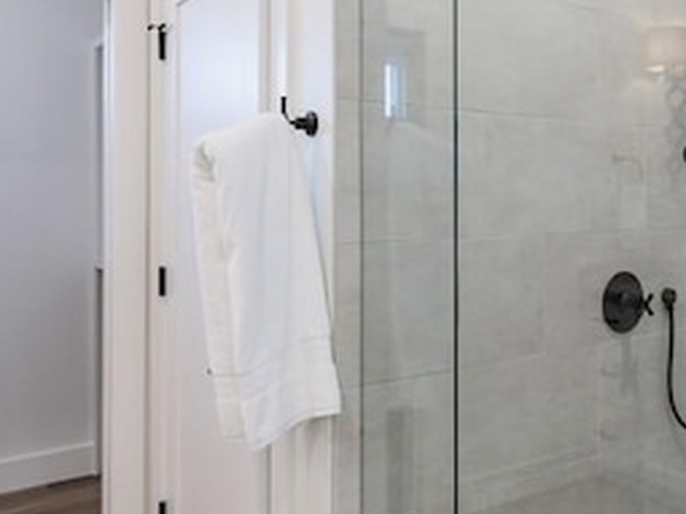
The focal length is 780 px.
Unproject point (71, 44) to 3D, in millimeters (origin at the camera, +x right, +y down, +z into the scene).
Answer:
(-1287, -1052, 4038)

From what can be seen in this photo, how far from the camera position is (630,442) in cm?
158

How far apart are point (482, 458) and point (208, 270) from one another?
2.26 feet

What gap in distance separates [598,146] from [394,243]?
0.48m

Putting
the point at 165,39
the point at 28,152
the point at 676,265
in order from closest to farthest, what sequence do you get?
the point at 676,265 → the point at 165,39 → the point at 28,152

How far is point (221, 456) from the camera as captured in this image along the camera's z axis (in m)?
2.22

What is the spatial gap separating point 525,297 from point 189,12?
1.39 meters

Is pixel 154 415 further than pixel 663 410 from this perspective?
Yes

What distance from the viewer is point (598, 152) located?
4.99ft

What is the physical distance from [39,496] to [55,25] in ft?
7.19

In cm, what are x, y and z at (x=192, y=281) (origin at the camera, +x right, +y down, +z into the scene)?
(-41, 6, 238)

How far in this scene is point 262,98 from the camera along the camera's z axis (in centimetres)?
188

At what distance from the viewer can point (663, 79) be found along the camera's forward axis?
144 cm

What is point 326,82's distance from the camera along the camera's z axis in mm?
1633

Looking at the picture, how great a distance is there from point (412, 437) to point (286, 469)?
334 mm

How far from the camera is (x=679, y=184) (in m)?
1.46

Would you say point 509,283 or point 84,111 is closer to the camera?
point 509,283

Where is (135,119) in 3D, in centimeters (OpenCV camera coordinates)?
(-65, -46, 267)

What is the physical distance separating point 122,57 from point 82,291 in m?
1.78

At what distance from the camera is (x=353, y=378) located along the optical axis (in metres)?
1.70

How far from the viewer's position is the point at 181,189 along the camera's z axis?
2.48 meters

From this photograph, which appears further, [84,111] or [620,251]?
[84,111]

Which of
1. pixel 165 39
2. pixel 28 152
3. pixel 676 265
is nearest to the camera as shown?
pixel 676 265
